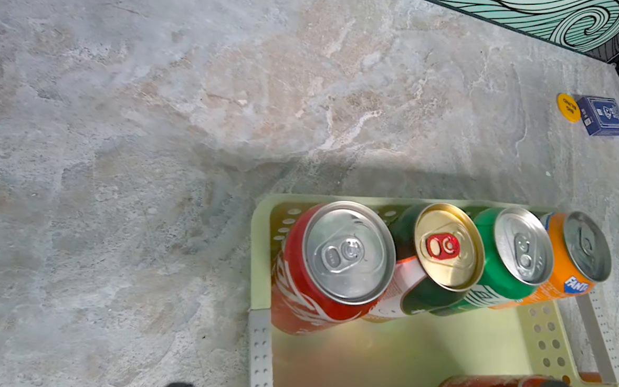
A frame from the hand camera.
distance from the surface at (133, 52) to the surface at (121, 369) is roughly 0.237 m
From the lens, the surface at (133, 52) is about 0.333 m away.
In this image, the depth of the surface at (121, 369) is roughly 0.247 m.
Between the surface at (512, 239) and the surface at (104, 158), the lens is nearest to the surface at (512, 239).
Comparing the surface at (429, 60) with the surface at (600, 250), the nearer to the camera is the surface at (600, 250).
